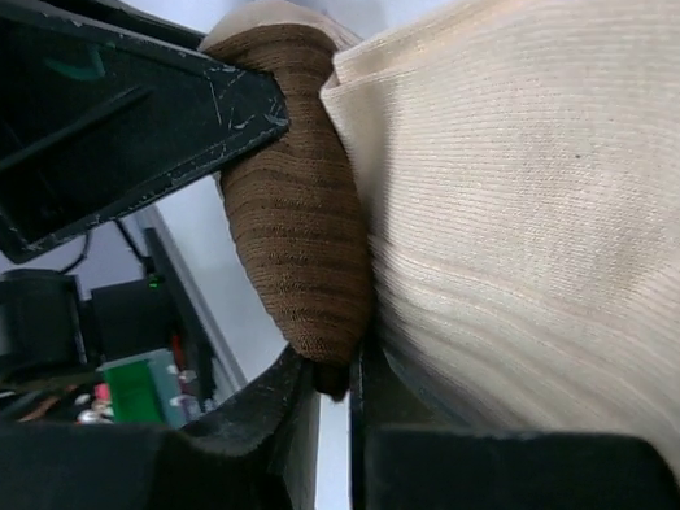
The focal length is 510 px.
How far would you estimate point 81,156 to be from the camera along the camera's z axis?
13.7cm

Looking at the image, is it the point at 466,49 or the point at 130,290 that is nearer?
the point at 466,49

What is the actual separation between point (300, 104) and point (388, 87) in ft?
0.07

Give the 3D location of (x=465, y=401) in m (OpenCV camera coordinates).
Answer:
(0.029, 0.034, 0.118)

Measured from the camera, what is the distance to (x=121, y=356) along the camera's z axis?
41.0 cm

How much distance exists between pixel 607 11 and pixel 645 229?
0.03 meters

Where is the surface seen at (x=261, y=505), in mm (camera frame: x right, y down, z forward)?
(-12, 37, 75)

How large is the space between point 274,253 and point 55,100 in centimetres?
6.9

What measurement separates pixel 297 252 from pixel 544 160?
63 mm

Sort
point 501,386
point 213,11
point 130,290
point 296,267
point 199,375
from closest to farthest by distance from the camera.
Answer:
point 501,386 < point 296,267 < point 213,11 < point 199,375 < point 130,290

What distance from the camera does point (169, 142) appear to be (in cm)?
13.0

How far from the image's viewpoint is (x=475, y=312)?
0.348 feet

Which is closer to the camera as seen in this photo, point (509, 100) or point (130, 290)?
point (509, 100)

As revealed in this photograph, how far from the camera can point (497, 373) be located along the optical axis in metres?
0.10

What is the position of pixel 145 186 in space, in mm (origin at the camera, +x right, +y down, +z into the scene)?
(-50, -18, 134)

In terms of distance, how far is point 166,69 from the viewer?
0.12 meters

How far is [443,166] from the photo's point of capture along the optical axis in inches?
4.28

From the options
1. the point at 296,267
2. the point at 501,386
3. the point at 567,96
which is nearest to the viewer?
the point at 567,96

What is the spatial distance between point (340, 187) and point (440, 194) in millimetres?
29

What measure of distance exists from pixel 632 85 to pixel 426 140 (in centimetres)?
4.8

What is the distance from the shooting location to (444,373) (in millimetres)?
122

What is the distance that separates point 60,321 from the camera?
378mm

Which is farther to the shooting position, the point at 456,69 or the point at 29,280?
the point at 29,280
